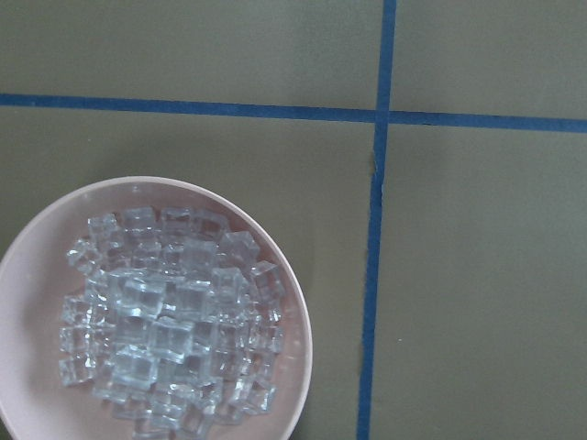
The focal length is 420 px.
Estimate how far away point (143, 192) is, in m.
0.278
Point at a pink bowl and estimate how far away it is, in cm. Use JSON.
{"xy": [39, 410], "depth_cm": 28.3}
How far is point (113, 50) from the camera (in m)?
0.354
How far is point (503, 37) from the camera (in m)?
0.331
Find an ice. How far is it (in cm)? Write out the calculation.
Location: (170, 335)
Edges: (149, 333), (190, 344)
Size in pixels = sqrt((190 - 149)**2 + (344 - 333)**2) = 42 px
Physical size ~ 3.1 cm
Depth = focal length * physical size / size in pixels = 420 * 3.1 / 42 = 31.0 cm
